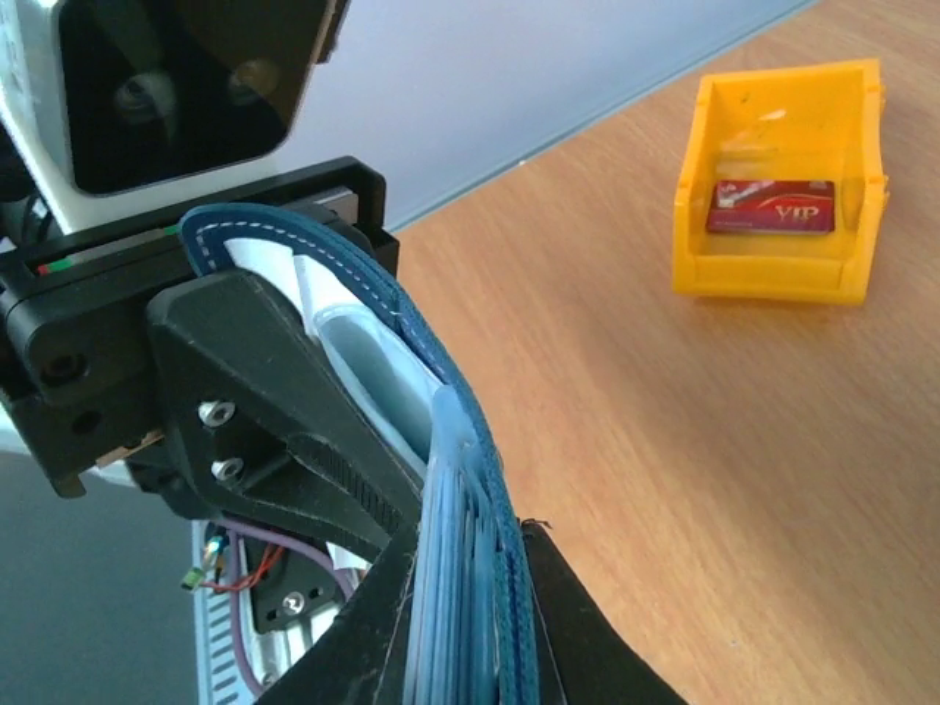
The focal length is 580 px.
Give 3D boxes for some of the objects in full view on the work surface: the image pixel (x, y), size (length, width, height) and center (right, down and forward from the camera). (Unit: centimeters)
- yellow plastic bin: [815, 122], [17.4, 11.9, 7.9], [22.3, -11.6, 42.1] cm

